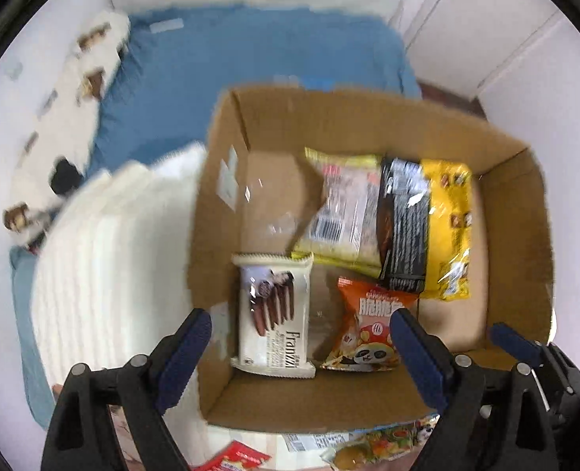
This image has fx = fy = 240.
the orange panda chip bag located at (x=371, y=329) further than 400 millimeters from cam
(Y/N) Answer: N.
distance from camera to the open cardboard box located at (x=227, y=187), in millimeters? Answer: 199
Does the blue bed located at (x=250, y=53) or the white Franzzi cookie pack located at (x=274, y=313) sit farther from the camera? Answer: blue bed
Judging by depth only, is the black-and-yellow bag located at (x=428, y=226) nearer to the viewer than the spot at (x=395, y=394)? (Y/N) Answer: N.
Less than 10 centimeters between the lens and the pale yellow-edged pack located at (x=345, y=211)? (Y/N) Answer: N.
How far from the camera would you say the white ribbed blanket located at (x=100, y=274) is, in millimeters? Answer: 215
